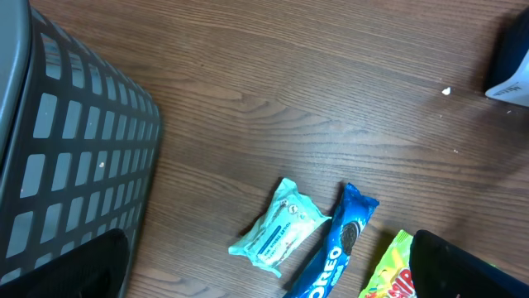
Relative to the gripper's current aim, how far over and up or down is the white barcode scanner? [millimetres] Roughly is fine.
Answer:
295 mm right; 6 mm up
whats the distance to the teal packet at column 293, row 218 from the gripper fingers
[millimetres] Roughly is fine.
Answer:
approx. 270 mm
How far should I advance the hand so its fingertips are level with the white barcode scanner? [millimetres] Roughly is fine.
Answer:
approx. 259 mm
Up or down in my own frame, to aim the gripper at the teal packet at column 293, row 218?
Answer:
down
